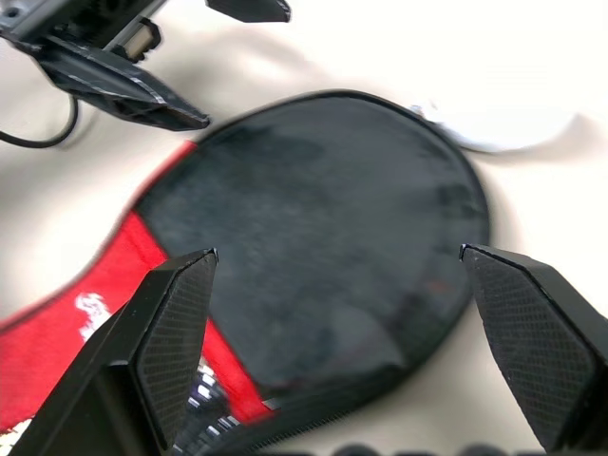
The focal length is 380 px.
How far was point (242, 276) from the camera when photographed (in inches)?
7.32

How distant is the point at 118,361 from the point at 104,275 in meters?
0.152

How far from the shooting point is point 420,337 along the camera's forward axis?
161 mm

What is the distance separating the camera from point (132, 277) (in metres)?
0.189

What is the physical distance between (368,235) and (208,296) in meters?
0.109

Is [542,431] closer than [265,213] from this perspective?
Yes

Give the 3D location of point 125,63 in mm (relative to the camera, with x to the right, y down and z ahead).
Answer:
(-70, -67, 150)

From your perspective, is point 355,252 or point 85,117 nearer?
point 355,252

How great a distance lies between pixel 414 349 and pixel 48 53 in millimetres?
198

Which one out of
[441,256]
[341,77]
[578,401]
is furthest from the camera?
[341,77]

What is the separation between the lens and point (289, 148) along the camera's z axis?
0.729 feet

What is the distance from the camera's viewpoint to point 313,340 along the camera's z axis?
0.551ft

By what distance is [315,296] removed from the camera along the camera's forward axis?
17.8 cm

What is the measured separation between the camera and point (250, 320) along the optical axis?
174 mm

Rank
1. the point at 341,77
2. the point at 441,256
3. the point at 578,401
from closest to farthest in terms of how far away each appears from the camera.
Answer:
the point at 578,401
the point at 441,256
the point at 341,77

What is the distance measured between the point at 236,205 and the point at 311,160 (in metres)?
0.050

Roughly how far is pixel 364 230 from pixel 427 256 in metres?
0.033

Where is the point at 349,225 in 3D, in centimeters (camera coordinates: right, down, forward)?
(2.6, -0.1, 19.2)

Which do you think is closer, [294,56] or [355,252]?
[355,252]

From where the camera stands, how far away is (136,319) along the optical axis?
6.6 centimetres

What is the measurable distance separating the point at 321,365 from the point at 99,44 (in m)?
0.178

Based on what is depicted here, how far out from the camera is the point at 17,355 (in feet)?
0.589

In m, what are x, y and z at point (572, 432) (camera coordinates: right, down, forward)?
(0.047, 0.035, 0.063)
